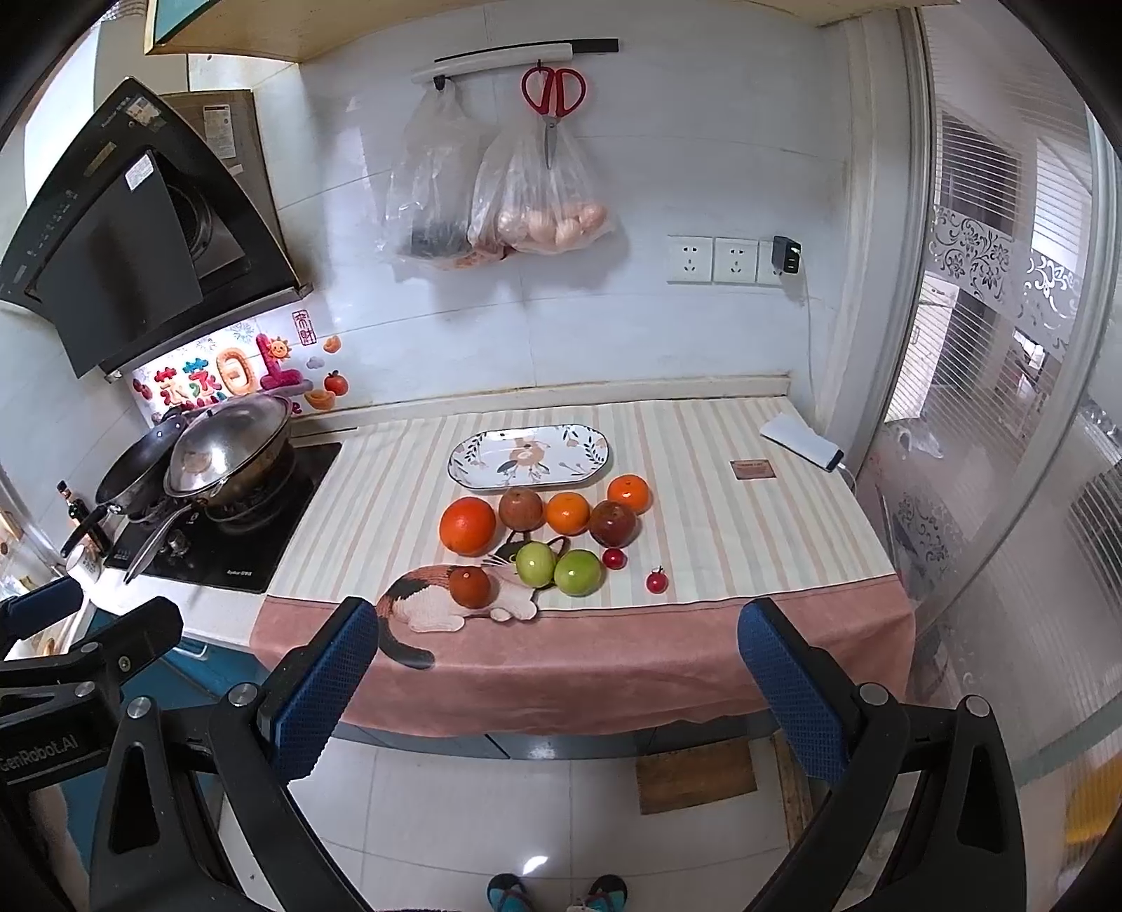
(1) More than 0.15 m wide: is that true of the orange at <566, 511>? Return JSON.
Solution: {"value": false}
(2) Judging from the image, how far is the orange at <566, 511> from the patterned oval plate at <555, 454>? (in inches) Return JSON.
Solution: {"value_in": 7.0}
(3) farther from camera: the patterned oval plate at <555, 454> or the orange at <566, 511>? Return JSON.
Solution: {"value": "patterned oval plate"}
